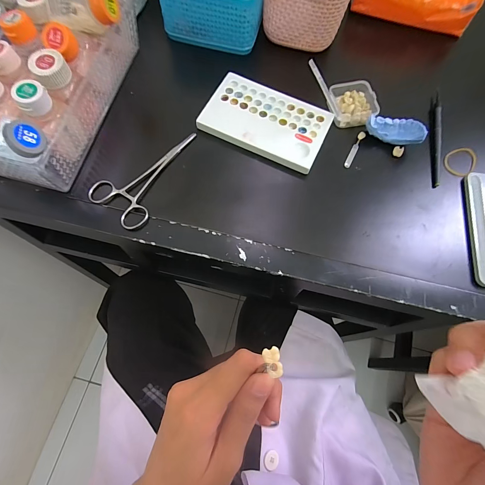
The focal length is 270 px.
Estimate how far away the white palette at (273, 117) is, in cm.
34.8
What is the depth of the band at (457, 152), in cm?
35.8
